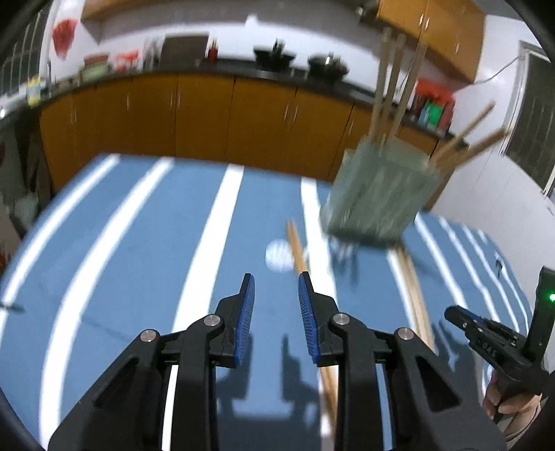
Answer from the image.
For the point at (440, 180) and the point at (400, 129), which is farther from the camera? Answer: The point at (400, 129).
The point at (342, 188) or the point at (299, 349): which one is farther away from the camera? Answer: The point at (342, 188).
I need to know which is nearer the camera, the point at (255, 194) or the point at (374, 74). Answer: The point at (255, 194).
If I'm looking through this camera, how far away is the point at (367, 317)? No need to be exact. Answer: 213 millimeters.
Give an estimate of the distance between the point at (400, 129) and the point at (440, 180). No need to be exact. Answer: 1403 millimeters.
